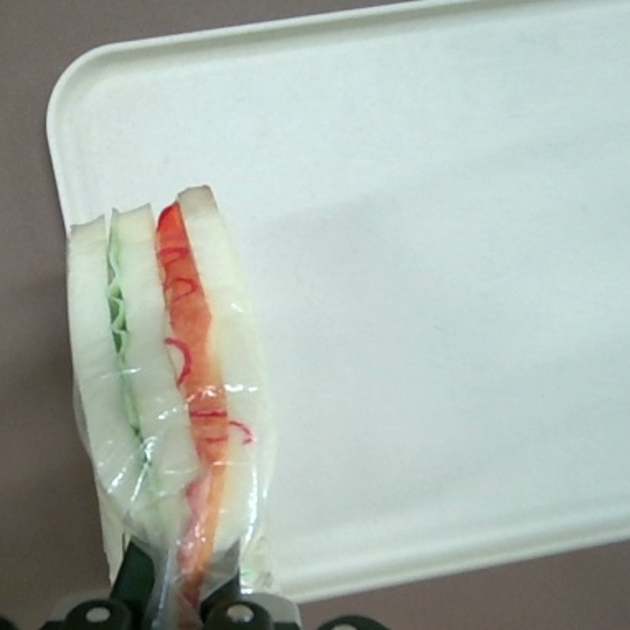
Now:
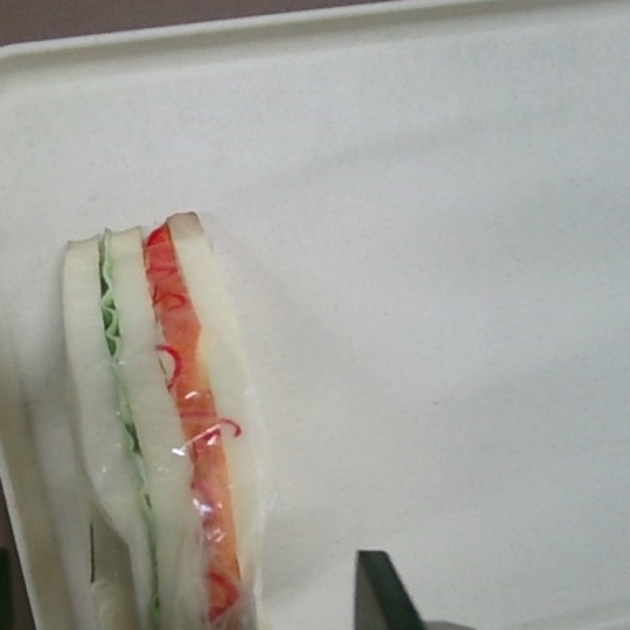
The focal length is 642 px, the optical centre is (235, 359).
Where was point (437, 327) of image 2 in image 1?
[438, 265]
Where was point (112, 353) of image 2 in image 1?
moved
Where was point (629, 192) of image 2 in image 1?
[603, 154]
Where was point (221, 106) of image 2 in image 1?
[266, 88]
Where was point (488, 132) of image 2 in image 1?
[482, 106]
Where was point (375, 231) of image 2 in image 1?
[387, 187]
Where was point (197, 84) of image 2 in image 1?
[246, 72]
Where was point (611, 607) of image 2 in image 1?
[585, 504]
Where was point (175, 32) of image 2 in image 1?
[230, 31]
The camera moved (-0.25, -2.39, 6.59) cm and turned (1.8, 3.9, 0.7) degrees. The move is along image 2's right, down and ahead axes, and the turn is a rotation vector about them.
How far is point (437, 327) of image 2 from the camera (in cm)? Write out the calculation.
Match in image 1: (438, 265)
Lens distortion: small
Without the rotation = (438, 265) rotated by (-1.8, -3.9, -0.7) degrees = (389, 285)
Disparity in x = 389 − 437 = -48 px
Pixels from centre = 389 − 235 = 154 px
Depth = (focal length × move right − pixels from centre × move ahead) ÷ disparity = (642 × (-0.25) − 154 × 6.59) ÷ (-48) = (-160.5 − 1014.86) ÷ (-48) = -1175.36 ÷ (-48) = 24.5 cm
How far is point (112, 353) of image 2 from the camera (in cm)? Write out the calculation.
Match in image 1: it moved, so can't triangulate
Depth ≈ 16.9 cm
